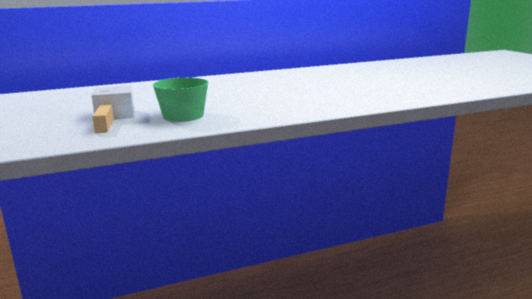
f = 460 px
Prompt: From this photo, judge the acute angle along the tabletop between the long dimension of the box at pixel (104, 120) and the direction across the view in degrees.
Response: around 81°

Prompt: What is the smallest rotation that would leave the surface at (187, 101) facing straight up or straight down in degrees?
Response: around 78°

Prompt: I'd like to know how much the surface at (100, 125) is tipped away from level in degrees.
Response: around 90°

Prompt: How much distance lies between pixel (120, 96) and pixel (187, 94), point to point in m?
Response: around 0.140 m

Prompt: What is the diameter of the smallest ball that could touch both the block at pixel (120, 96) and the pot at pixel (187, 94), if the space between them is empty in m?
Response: around 0.045 m

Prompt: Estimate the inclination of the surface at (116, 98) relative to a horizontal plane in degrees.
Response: around 89°

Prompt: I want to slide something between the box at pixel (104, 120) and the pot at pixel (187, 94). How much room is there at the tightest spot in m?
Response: around 0.084 m

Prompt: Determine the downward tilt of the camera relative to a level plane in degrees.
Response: around 20°

